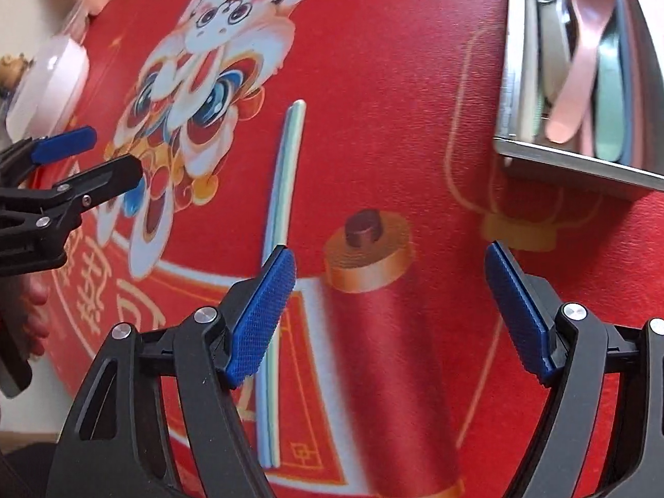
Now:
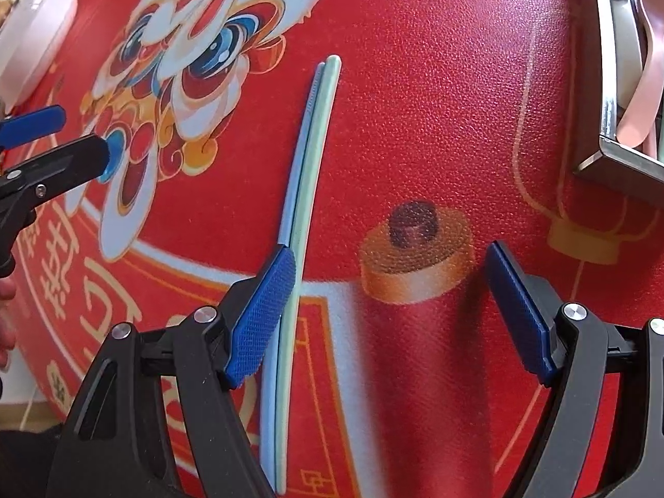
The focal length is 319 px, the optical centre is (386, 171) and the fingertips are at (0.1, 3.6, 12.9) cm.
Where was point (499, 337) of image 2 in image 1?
[442, 319]
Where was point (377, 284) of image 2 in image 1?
[338, 277]
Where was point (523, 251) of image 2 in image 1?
[457, 244]
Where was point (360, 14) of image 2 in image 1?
[321, 60]
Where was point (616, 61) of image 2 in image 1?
[540, 63]
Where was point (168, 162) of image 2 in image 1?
[181, 196]
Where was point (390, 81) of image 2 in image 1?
[344, 115]
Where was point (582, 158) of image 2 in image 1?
[504, 159]
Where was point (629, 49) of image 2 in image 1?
[556, 49]
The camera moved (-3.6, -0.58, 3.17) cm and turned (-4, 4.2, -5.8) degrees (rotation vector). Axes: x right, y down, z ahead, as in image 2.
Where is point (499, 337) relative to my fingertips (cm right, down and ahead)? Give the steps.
Same point in image 1: (442, 319)
Lens distortion: too large to triangulate
Estimated depth ~ 11.0 cm
Right of the camera ~ 4.6 cm
Down from the camera ~ 6.7 cm
Offset = (right, down, depth) - fingertips = (4.6, 6.7, 11.0) - (0.1, 3.6, 12.9) = (4.5, 3.1, -1.9) cm
Would closing now pinch that exact spot? no
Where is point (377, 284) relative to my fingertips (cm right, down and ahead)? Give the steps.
Same point in image 1: (338, 277)
Lens distortion: small
Corrected for the turn = (338, 277) rotated by (4, -4.2, 5.8) degrees = (306, 248)
Parallax in x = 306 - 377 = -71 px
Pixels from centre = 306 - 386 = -80 px
Depth = (focal length * move right - pixels from centre * move ahead) / parallax = (319 * (-3.6) - (-80) * 3.17) / (-71) = (-1148.4 - (-253.6)) / (-71) = -894.8 / (-71) = 12.6 cm
Right of the camera = (x - centre x) * depth / focal length = (377 - 386) * 12.6 / 319 = -0.4 cm
Down from the camera = (y - centre y) * depth / focal length = (284 - 171) * 12.6 / 319 = 4.5 cm
Offset = (right, down, depth) - fingertips = (-0.4, 4.5, 12.6) - (0.1, 3.6, 12.9) = (-0.5, 0.9, -0.3) cm
Would closing now pinch that exact spot? yes
